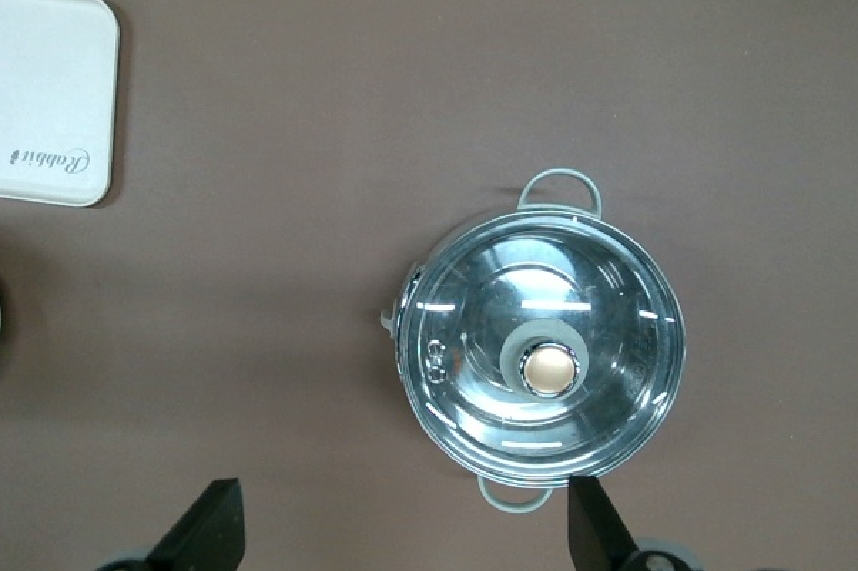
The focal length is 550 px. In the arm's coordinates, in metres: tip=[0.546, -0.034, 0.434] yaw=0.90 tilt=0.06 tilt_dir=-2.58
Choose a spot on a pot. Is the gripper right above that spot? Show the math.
Pot: pixel (539, 349)
Spot straight below the gripper: (449, 311)
Error right in the picture ≈ 0.072 m
Error up in the picture ≈ -0.014 m
Picture right, in the arm's axes = (cos(yaw), sin(yaw)) = (cos(0.90), sin(0.90)) = (0.622, 0.783)
Picture up, in the arm's axes = (-sin(yaw), cos(yaw)) = (-0.783, 0.622)
Move = error right * picture right + error up * picture up = 0.072 * (0.622, 0.783) + (-0.014) * (-0.783, 0.622) = (0.056, 0.048) m
Goal = tip + move = (0.546, -0.034) + (0.056, 0.048) = (0.602, 0.014) m
Distance to move = sqrt(0.056^2 + 0.048^2) = 0.074 m
Lined up (within 0.02 m)? 0.074 >= 0.02, so no
